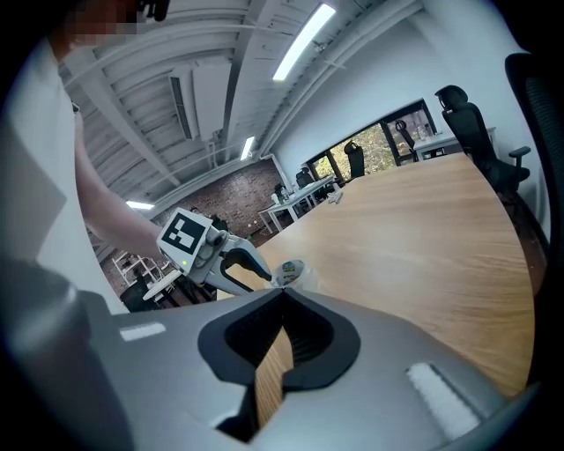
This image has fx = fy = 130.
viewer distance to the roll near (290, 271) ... 0.294 meters
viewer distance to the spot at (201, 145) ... 2.610 meters
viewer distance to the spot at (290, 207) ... 1.743 meters
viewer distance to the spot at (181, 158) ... 2.558 meters
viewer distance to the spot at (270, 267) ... 0.423 meters
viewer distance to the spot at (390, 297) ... 0.149 meters
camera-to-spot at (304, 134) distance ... 3.182 meters
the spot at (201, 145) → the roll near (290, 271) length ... 3.631 meters
